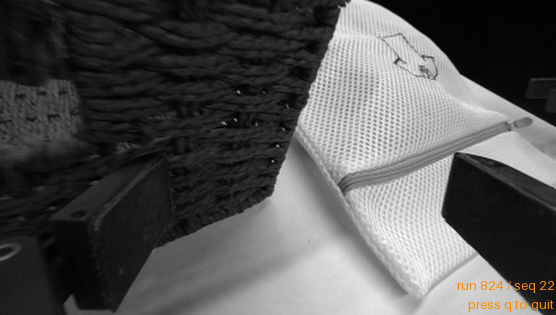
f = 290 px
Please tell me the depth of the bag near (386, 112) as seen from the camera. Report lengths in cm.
It's about 22.3 cm away.

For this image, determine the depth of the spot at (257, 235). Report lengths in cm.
16.0 cm, roughly.

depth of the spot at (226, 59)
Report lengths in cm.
About 9.0 cm.

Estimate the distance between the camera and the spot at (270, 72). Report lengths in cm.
I'd say 10.5 cm.

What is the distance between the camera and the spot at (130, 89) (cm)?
It's about 7.9 cm away.

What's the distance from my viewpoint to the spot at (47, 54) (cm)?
Close to 6.2 cm.

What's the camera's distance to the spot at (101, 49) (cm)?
It's about 6.8 cm away.

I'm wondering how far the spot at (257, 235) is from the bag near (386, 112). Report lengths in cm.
Close to 14.0 cm.

